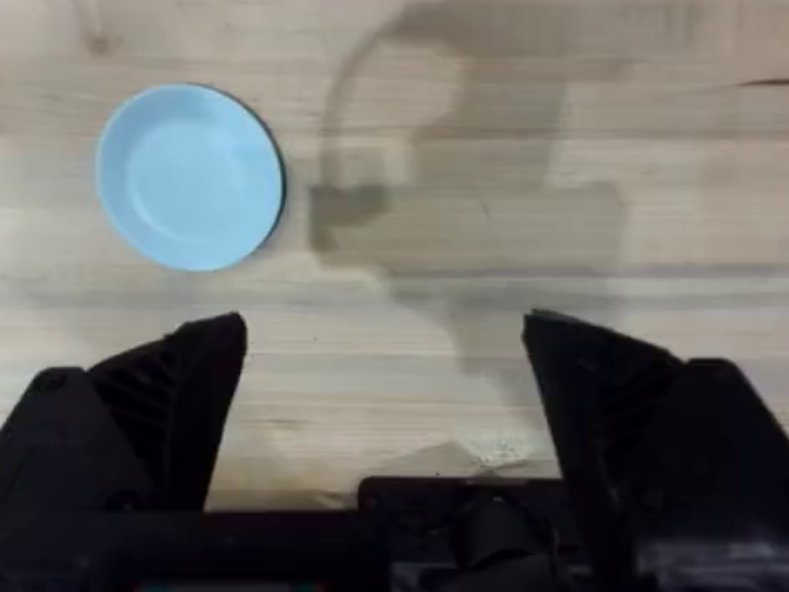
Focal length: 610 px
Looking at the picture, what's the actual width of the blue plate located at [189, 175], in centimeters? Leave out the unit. 11.7
